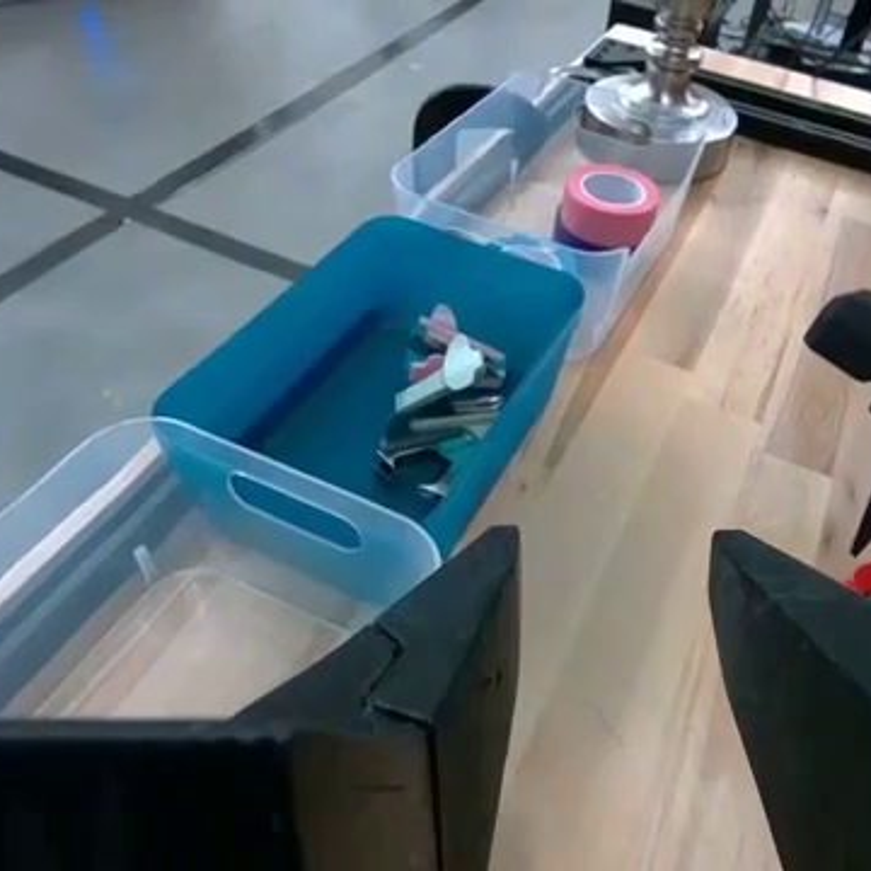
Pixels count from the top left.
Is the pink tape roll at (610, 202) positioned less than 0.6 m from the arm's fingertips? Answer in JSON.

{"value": true}

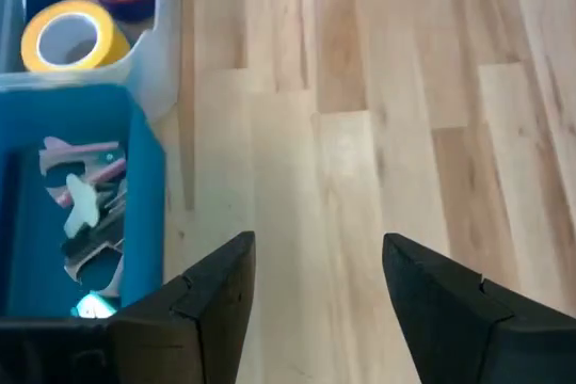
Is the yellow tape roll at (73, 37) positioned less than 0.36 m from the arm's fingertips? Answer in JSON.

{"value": true}

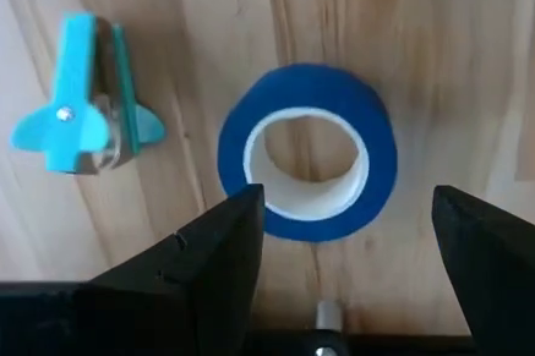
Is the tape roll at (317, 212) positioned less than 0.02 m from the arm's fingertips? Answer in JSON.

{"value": false}

